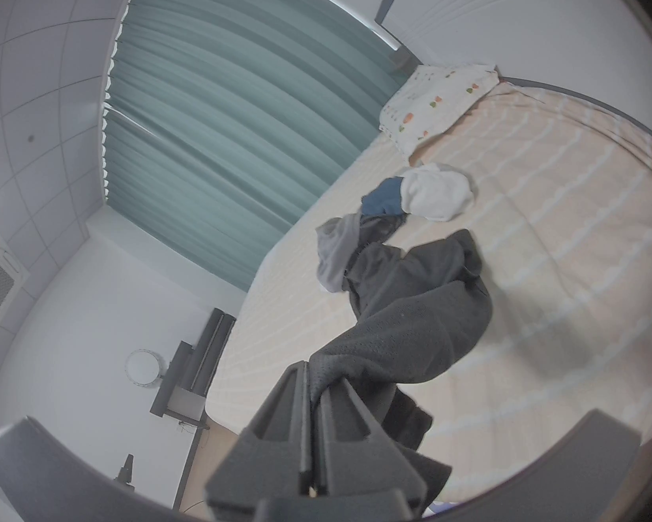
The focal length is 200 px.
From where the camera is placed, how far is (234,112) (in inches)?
50.97

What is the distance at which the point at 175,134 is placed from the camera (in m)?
1.398

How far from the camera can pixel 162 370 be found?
2.073 m

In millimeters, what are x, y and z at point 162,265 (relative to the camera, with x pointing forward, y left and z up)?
(2417, 2366, -81)

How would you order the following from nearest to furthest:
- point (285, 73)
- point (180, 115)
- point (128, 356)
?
point (285, 73), point (180, 115), point (128, 356)

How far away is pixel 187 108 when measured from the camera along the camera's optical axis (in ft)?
4.049

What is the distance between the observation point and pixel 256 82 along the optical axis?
1133 mm

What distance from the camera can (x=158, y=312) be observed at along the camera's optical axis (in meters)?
2.337

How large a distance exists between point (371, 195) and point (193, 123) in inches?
71.01

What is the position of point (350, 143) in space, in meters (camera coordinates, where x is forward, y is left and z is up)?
(1.443, -0.204, 0.902)

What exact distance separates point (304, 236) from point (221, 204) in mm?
1311

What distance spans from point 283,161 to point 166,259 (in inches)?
92.45

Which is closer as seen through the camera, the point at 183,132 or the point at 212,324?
the point at 183,132

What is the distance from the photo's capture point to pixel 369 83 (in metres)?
1.119

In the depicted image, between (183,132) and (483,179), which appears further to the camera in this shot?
(183,132)

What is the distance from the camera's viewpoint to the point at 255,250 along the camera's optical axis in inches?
95.59

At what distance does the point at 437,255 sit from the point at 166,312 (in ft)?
10.986

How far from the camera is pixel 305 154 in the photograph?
1.542 metres

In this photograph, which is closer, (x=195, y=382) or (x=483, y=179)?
(x=483, y=179)

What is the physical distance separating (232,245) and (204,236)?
40.7 centimetres

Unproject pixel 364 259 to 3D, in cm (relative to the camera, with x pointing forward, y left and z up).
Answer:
(48.7, -9.2, 0.3)

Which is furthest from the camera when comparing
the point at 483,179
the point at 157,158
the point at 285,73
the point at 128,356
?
the point at 128,356

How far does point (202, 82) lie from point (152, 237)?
2402 mm
